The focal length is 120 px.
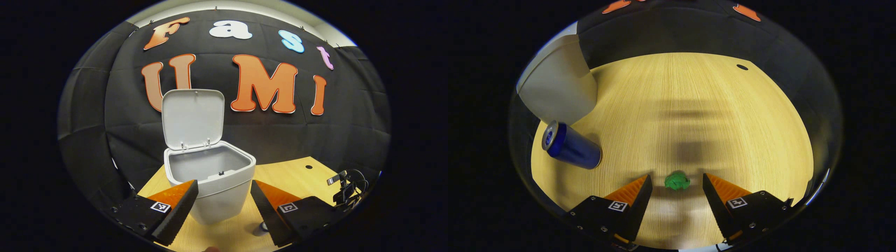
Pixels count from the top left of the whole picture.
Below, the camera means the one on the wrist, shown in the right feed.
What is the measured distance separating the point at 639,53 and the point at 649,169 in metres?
0.43

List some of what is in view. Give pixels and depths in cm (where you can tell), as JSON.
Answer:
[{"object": "light wooden desk", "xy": [692, 105], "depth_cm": 19.9}, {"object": "blue pop can", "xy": [570, 145]}, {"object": "small green crumpled paper", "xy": [677, 182], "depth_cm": 13.1}]

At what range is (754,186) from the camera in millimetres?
124

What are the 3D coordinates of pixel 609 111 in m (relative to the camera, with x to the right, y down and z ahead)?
(-0.132, -0.041, 0.206)

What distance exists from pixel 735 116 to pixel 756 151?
0.273ft

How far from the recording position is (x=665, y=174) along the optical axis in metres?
0.15

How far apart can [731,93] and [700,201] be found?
0.24 m

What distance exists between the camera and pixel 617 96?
0.23 metres

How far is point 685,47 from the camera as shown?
28.8 centimetres

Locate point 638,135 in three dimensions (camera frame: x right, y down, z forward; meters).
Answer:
(-0.055, 0.011, 0.178)

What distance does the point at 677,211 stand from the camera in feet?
0.39

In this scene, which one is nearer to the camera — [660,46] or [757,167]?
[757,167]

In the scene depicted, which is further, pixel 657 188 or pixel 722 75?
pixel 722 75

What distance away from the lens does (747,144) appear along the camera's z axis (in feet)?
0.52

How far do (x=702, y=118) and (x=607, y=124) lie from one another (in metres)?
0.17

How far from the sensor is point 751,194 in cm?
6.5

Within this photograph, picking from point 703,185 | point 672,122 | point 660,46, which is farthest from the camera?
point 660,46

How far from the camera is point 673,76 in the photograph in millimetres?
242
